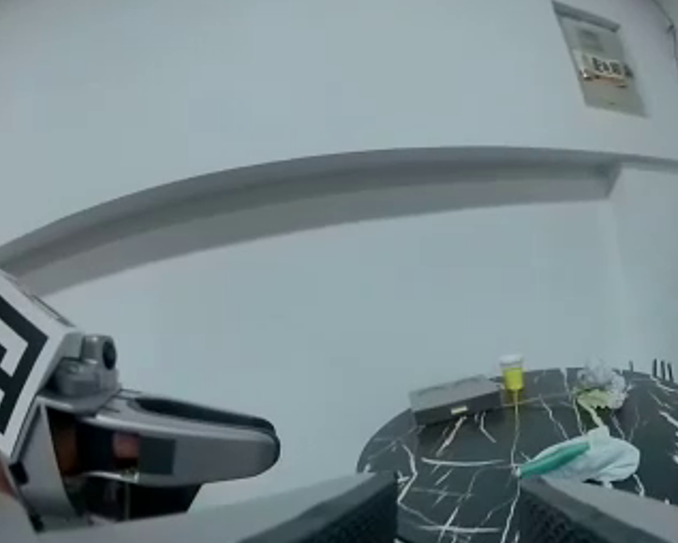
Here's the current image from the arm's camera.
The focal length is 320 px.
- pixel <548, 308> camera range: 101.5cm
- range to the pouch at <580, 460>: 29.8cm
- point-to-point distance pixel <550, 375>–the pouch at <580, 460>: 61.4cm
